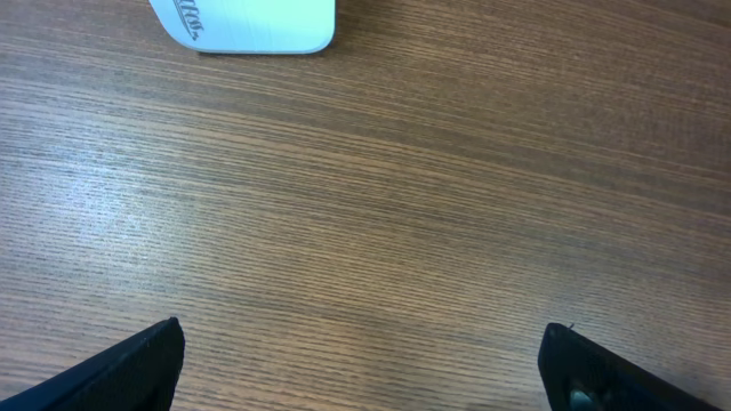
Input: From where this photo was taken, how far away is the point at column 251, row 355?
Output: ~7.3 in.
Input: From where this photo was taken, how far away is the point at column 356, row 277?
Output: ~7.7 in.
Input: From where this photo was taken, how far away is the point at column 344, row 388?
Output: ~7.3 in.
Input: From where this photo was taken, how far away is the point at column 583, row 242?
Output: ~8.2 in.
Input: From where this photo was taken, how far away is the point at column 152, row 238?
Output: ~7.6 in.
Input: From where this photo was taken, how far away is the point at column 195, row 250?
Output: ~7.6 in.
